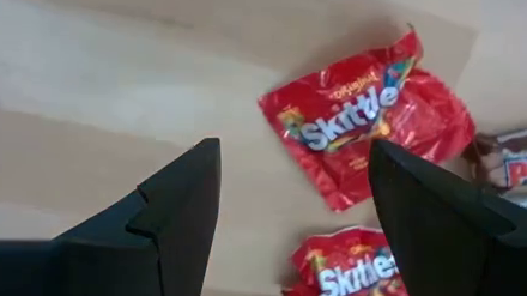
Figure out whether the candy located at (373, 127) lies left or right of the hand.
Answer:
To grasp the candy located at (373, 127), the jaws have to slide right.
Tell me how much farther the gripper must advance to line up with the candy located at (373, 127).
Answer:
In the pointing direction, the distance still to close between the jaws and the candy located at (373, 127) is 6.1cm.
